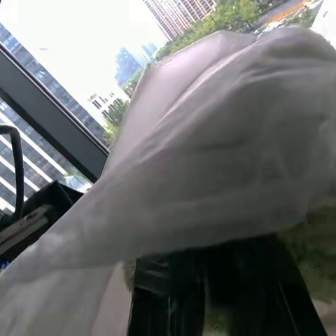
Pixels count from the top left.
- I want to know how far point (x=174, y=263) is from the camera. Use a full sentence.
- Point (x=174, y=263) appears at a camera distance of 63 mm.
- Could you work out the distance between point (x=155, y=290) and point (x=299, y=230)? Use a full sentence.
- The estimated distance from point (x=299, y=230) to point (x=155, y=290) is 45 mm.
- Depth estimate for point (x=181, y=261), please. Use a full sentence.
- The camera sees point (x=181, y=261) at a depth of 63 mm.
